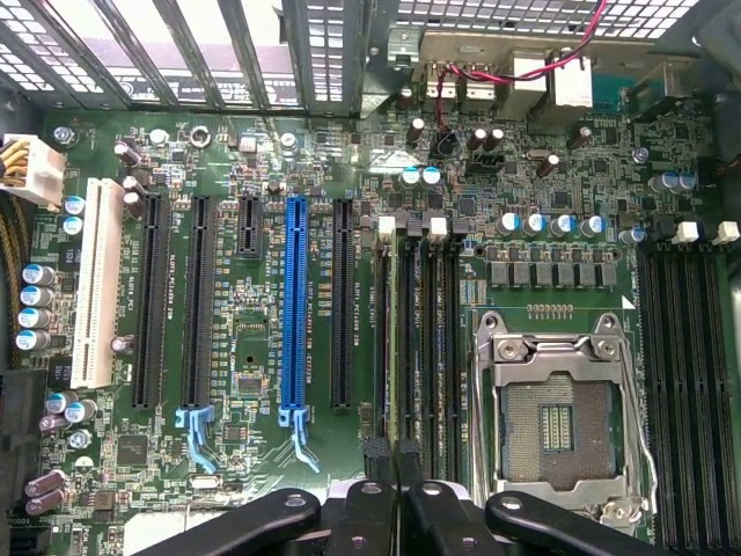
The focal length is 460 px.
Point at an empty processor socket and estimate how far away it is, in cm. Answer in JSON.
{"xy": [556, 422], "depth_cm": 20.2}
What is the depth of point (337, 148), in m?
0.214
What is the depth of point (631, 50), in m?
0.196
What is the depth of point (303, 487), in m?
0.194
